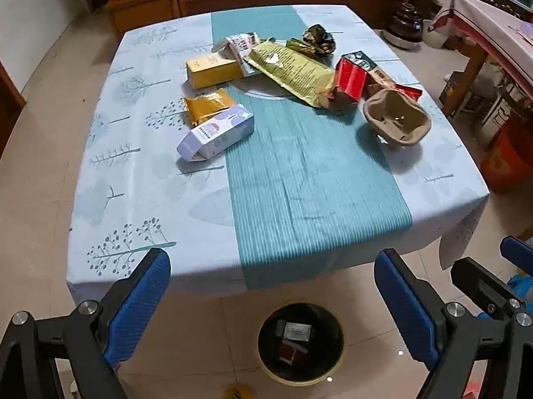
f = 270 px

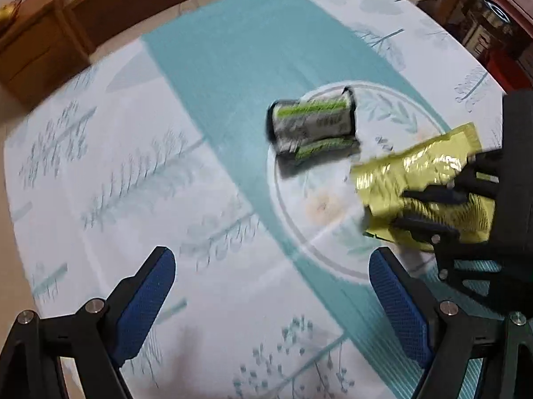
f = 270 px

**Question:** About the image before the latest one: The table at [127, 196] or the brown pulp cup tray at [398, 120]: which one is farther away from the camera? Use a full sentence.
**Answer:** Of the table at [127, 196] and the brown pulp cup tray at [398, 120], the camera is farther from the brown pulp cup tray.

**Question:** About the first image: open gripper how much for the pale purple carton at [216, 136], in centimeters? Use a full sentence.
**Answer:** The pale purple carton at [216, 136] is roughly 4.8cm across.

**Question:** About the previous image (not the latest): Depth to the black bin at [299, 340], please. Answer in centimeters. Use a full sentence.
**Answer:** The camera is separated from the black bin at [299, 340] by 76.9cm.

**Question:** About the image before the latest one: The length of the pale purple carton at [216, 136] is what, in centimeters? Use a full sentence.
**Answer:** In real life, the pale purple carton at [216, 136] is about 11.5cm long.

